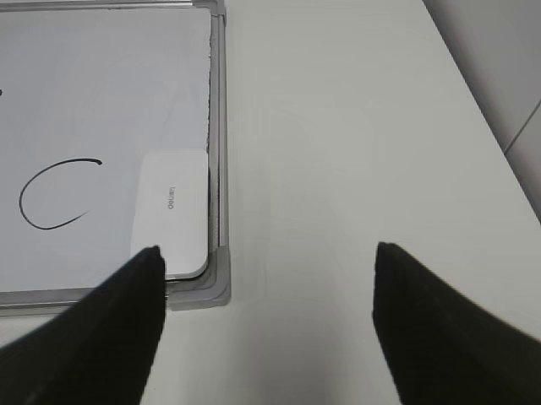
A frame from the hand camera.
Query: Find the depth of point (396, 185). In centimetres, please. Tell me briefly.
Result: Point (396, 185) is at a depth of 42.1 centimetres.
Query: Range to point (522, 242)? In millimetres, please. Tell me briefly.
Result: Point (522, 242) lies at roughly 382 millimetres from the camera.
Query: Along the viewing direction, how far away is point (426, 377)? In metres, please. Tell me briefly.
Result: Point (426, 377) is at a depth of 0.089 metres.
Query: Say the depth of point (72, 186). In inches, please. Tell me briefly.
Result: The distance between the lens and point (72, 186) is 15.8 inches.
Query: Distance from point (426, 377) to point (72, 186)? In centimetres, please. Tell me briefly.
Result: The straight-line distance between point (72, 186) and point (426, 377) is 38.7 centimetres.
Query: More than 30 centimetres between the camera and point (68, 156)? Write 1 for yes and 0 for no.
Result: 1
